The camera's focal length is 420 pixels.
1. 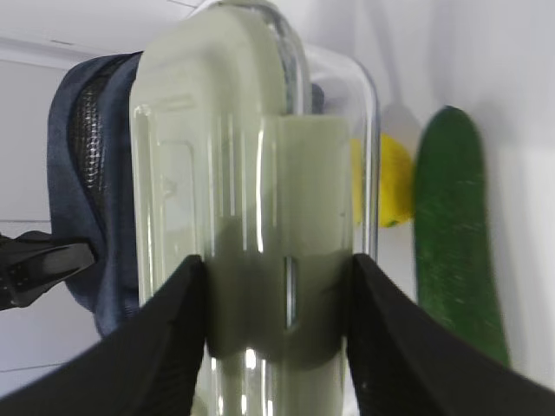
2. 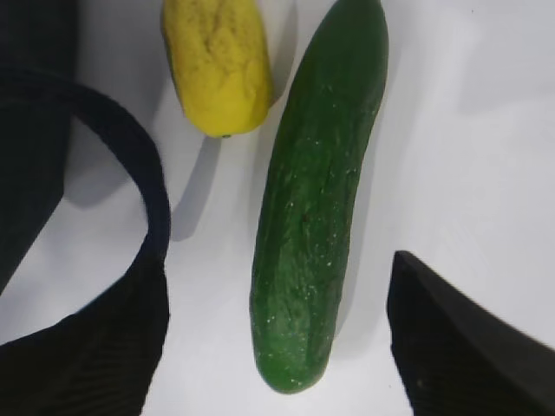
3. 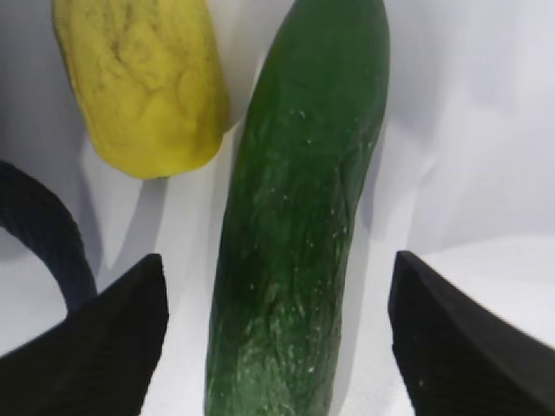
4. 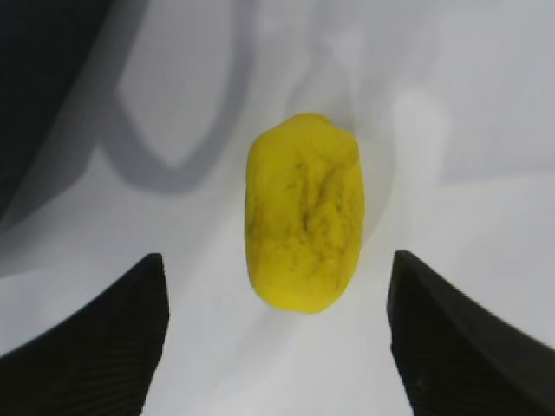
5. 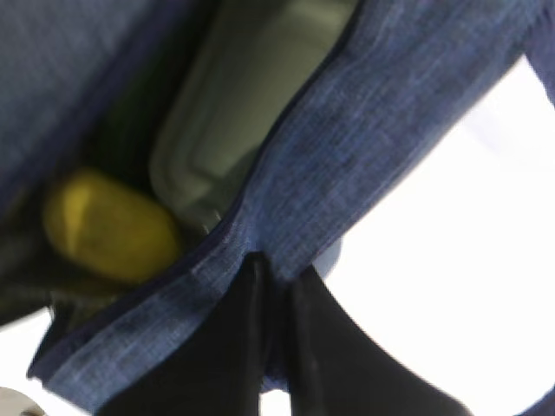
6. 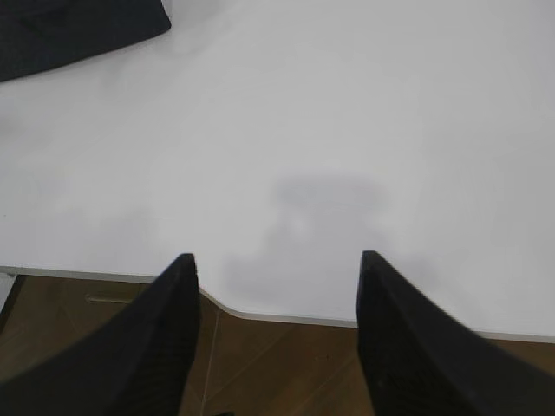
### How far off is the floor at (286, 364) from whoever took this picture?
102.6 centimetres

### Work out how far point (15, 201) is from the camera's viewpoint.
39.8 centimetres

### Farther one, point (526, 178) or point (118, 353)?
Point (526, 178)

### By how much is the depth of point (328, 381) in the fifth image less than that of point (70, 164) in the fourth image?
14.4 centimetres

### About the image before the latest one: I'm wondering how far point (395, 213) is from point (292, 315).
17.2 centimetres

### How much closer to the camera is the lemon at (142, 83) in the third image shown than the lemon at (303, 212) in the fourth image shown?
2.4 centimetres

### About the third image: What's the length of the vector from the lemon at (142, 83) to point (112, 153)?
2.3 centimetres

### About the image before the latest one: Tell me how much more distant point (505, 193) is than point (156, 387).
16.9 centimetres

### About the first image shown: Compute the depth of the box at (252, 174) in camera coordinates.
9.5 centimetres

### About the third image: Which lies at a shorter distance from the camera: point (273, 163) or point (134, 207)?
Point (273, 163)

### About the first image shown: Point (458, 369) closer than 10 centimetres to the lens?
Yep

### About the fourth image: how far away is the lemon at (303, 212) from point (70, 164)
13.1 centimetres

